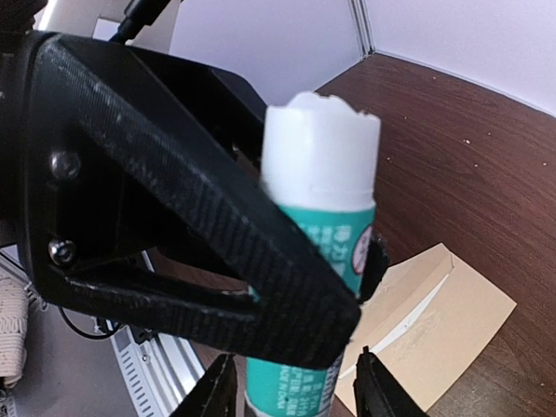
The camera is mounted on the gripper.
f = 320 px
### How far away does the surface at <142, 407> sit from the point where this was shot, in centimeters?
Approx. 35.5 cm

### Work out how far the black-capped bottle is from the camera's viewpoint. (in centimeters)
Not found

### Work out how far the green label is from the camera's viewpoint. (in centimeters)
Approx. 5.1 cm

